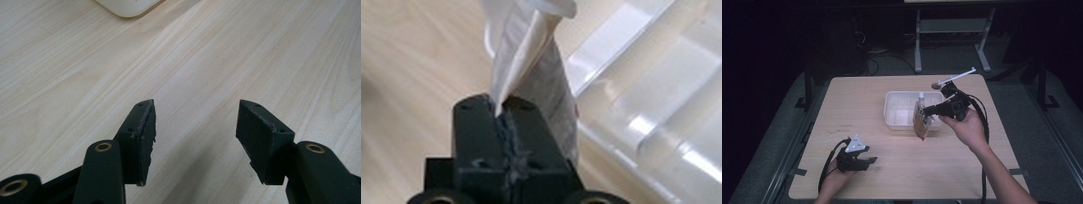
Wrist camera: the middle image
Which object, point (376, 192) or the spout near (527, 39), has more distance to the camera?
Looks like point (376, 192).
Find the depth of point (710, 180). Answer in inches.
That's 12.0 in.
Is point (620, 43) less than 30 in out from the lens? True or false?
True
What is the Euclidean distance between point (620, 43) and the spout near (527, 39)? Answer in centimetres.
It comes to 26.8 cm.
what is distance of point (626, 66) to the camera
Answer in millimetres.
I'd say 306 mm.
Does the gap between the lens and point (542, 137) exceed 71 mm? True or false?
True
